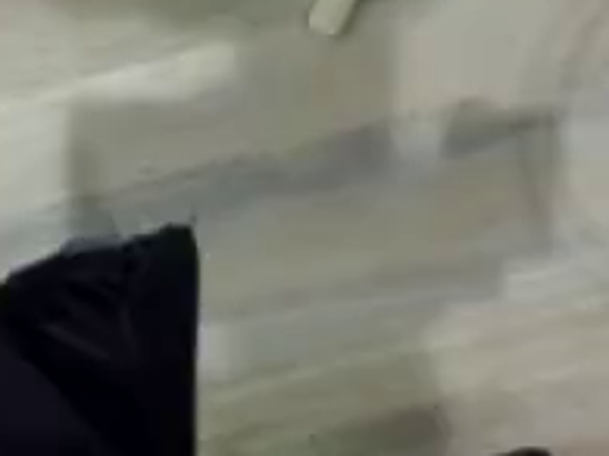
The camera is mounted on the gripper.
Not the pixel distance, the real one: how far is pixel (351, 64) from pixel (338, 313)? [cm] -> It comes to 10.2 centimeters.
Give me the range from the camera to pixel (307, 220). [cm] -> 46.4 centimeters.
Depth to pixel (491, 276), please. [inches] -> 18.8 inches from the camera.
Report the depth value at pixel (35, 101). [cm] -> Estimated at 44.3 centimeters.
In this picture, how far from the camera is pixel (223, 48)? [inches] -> About 17.6 inches from the camera.
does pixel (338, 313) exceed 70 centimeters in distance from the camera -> No
